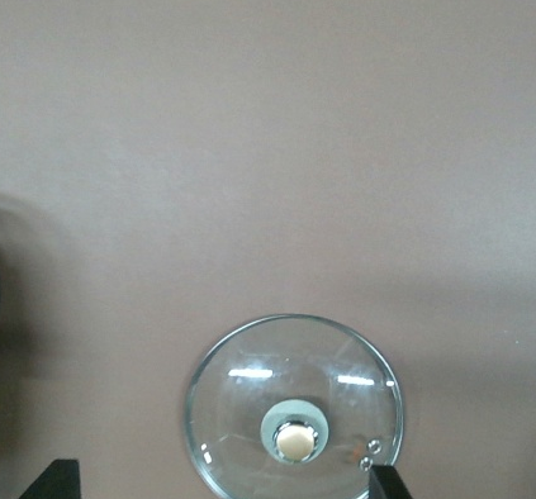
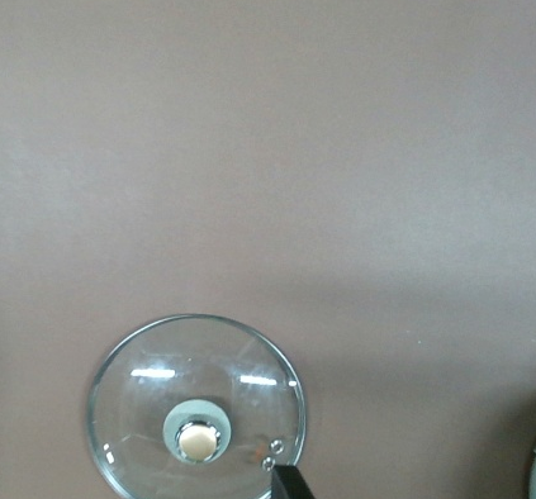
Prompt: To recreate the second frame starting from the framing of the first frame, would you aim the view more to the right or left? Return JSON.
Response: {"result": "right"}

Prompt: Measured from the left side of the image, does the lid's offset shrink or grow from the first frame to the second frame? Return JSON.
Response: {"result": "shrink"}

